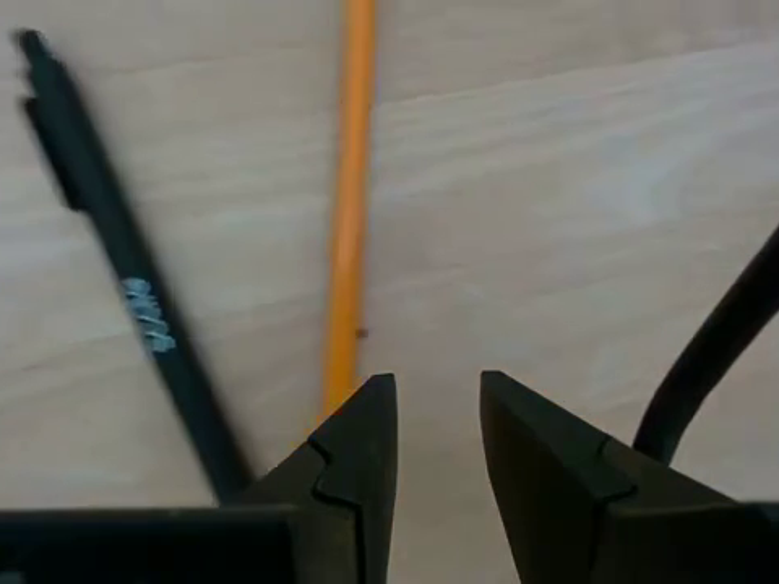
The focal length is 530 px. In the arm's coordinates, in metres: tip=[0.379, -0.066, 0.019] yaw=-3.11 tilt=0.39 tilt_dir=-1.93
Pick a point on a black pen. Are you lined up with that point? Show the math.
Black pen: at (73, 148)
Going straight down, the gripper lands at: (407, 370)
Gap right in the picture: about -0.082 m
Gap up in the picture: about 0.056 m
Picture right, in the arm's axes = (cos(yaw), sin(yaw)) = (cos(-3.11), sin(-3.11)) = (-1.000, -0.032)
Picture up, in the arm's axes = (-sin(yaw), cos(yaw)) = (0.032, -1.000)
Move = gap right * picture right + gap up * picture up = -0.082 * (-1.000, -0.032) + 0.056 * (0.032, -1.000) = (0.084, -0.053) m
New position = tip + move = (0.379, -0.066) + (0.084, -0.053) = (0.463, -0.119) m
Length of the move = sqrt(0.084^2 + (-0.053)^2) = 0.099 m
Lined up (within 0.02 m)? 0.099 >= 0.02, so no
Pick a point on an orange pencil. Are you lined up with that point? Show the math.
Orange pencil: at (357, 75)
Going straight down, the gripper lands at: (407, 370)
Gap right in the picture: about -0.013 m
Gap up in the picture: about 0.077 m
Picture right, in the arm's axes = (cos(yaw), sin(yaw)) = (cos(-3.11), sin(-3.11)) = (-1.000, -0.032)
Picture up, in the arm's axes = (-sin(yaw), cos(yaw)) = (0.032, -1.000)
Move = gap right * picture right + gap up * picture up = -0.013 * (-1.000, -0.032) + 0.077 * (0.032, -1.000) = (0.015, -0.077) m
New position = tip + move = (0.379, -0.066) + (0.015, -0.077) = (0.394, -0.143) m
Length of the move = sqrt(0.015^2 + (-0.077)^2) = 0.078 m
Lined up (within 0.02 m)? 0.078 >= 0.02, so no
